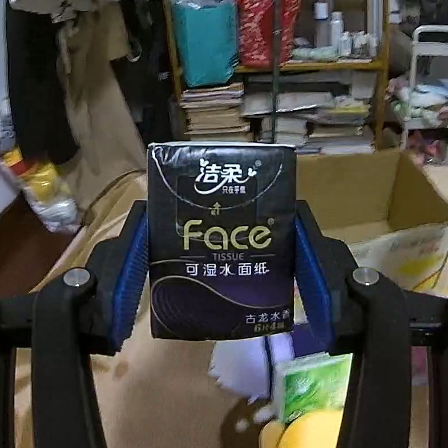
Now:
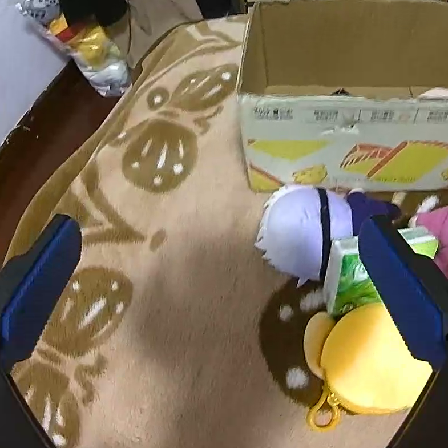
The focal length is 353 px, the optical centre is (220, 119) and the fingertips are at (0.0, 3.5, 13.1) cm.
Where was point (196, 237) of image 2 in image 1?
[156, 367]
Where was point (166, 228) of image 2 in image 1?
[128, 360]
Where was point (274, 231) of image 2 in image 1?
[224, 360]
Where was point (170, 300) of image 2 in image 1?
[138, 418]
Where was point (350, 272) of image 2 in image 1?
[293, 387]
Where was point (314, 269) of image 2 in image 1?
[262, 387]
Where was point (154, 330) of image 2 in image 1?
[126, 441]
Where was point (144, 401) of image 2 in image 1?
out of view
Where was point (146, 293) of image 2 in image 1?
[116, 413]
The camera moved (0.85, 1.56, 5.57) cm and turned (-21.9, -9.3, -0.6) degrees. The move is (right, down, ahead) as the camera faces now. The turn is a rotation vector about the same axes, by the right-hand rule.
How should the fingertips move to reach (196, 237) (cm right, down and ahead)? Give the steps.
Match in image 1: (156, 367)
Lens distortion: too large to triangulate
Estimated depth ≈ 29.3 cm
Right of the camera ≈ -2.2 cm
Down from the camera ≈ 10.3 cm
From the fingertips = (right, down, depth) - fingertips = (-2.2, 10.3, 29.3) - (0.0, 3.5, 13.1) = (-2.2, 6.8, 16.2) cm
Between the fingers? no
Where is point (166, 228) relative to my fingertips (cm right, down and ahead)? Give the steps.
Match in image 1: (128, 360)
Lens distortion: too large to triangulate
Estimated depth ≈ 31.0 cm
Right of the camera ≈ -5.0 cm
Down from the camera ≈ 10.0 cm
From the fingertips = (right, down, depth) - fingertips = (-5.0, 10.0, 31.0) - (0.0, 3.5, 13.1) = (-5.0, 6.5, 17.9) cm
Between the fingers? no
